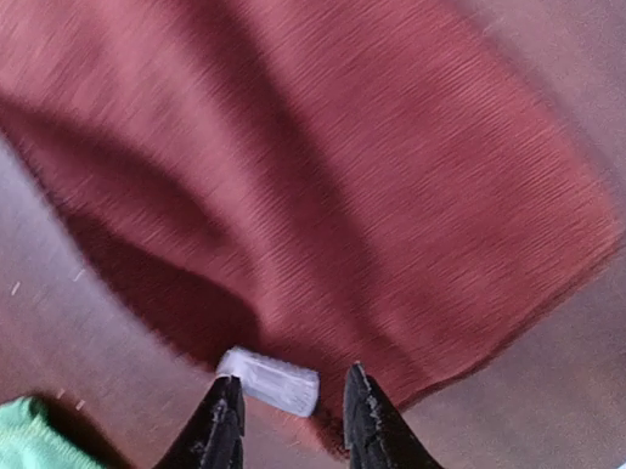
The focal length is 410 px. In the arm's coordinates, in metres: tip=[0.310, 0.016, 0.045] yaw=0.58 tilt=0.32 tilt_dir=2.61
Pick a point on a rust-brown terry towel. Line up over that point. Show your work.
Rust-brown terry towel: at (291, 156)
Where the gripper would land: (307, 340)
Gap right in the image ≈ -0.004 m
Gap up in the image ≈ 0.055 m
Image right, in the arm's axes = (cos(yaw), sin(yaw)) = (cos(0.58), sin(0.58)) = (0.836, 0.548)
Image up, in the arm's axes = (-sin(yaw), cos(yaw)) = (-0.548, 0.836)
Move = gap right × image right + gap up × image up = -0.004 × (0.836, 0.548) + 0.055 × (-0.548, 0.836) = (-0.033, 0.044) m
Goal = tip + move = (0.310, 0.016) + (-0.033, 0.044) = (0.277, 0.060) m
Distance to move = √((-0.033)² + 0.044²) = 0.055 m
Already lined up (within 0.02 m)? 0.055 ≥ 0.02, so no
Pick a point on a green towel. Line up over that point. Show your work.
Green towel: at (18, 439)
Where the gripper would land: (307, 340)
Gap right in the image ≈ -0.131 m
Gap up in the image ≈ -0.070 m
Image right, in the arm's axes = (cos(yaw), sin(yaw)) = (cos(0.58), sin(0.58)) = (0.836, 0.548)
Image up, in the arm's axes = (-sin(yaw), cos(yaw)) = (-0.548, 0.836)
Move = gap right × image right + gap up × image up = -0.131 × (0.836, 0.548) + (-0.070) × (-0.548, 0.836) = (-0.071, -0.130) m
Goal = tip + move = (0.310, 0.016) + (-0.071, -0.130) = (0.239, -0.114) m
Distance to move = √((-0.071)² + (-0.130)²) = 0.148 m
Already lined up (within 0.02 m)? 0.148 ≥ 0.02, so no
